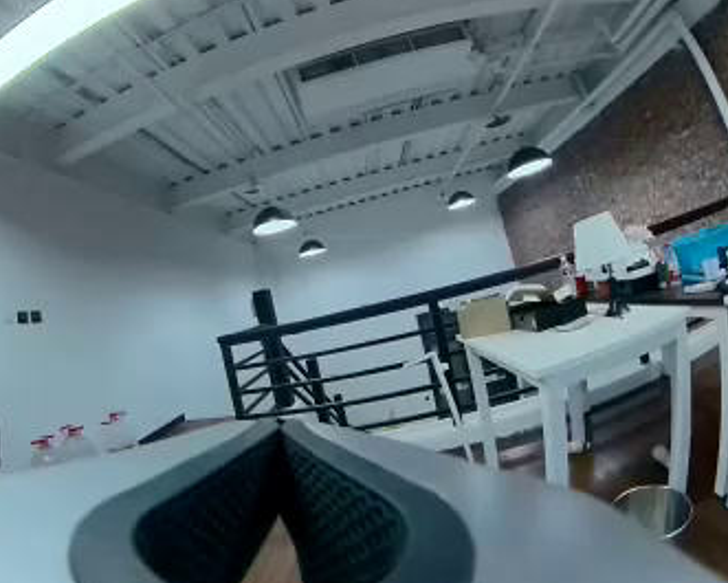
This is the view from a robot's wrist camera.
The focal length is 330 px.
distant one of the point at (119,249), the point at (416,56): the point at (119,249)
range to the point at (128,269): 2.81 m
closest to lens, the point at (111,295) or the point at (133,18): the point at (133,18)
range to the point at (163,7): 1.33 m
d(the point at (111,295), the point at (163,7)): 2.47 m
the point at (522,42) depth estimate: 2.54 m
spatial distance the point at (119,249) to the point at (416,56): 3.23 m
